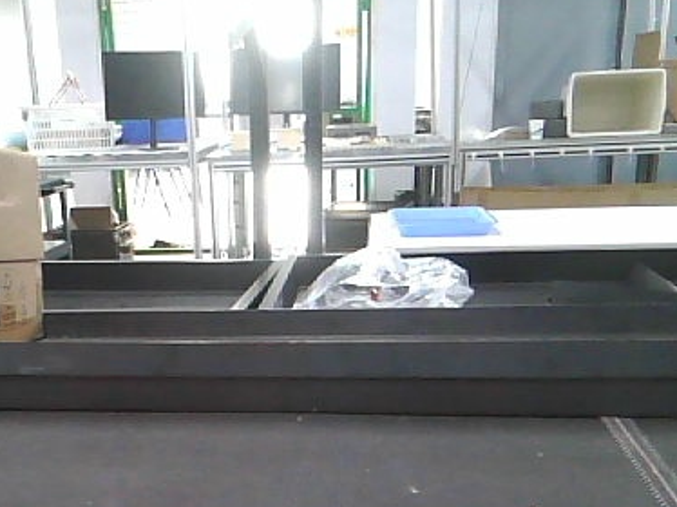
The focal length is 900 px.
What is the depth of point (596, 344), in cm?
85.6
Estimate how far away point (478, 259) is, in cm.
191.9
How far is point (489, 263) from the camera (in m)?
1.918
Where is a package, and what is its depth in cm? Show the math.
Pixel: (371, 276)
Opposite edges: (317, 278), (467, 278)
Size in the image = 467 - 317 = 150 px
Real size: about 27.7 cm
Distance = focal length * real size / size in the image = 900 * 27.7 / 150 = 166.2 cm
